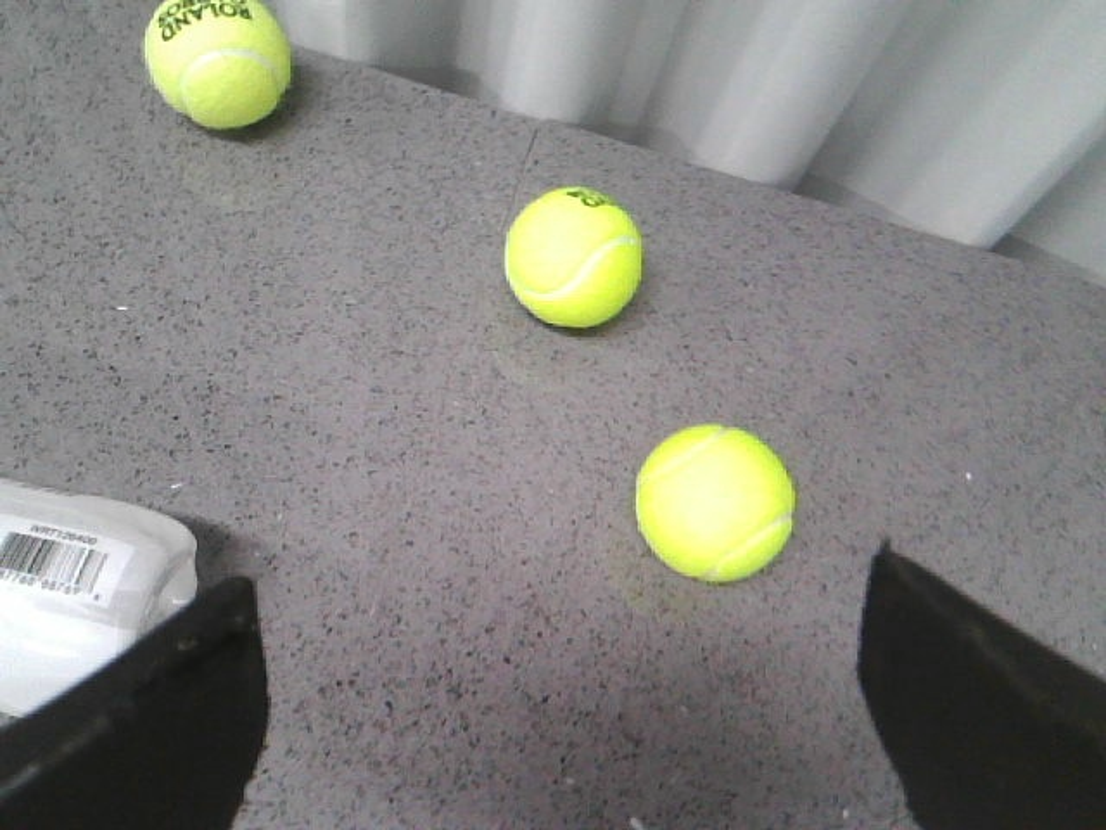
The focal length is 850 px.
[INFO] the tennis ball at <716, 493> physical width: 6.5 cm.
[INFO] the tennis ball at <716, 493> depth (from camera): 34.1 cm.
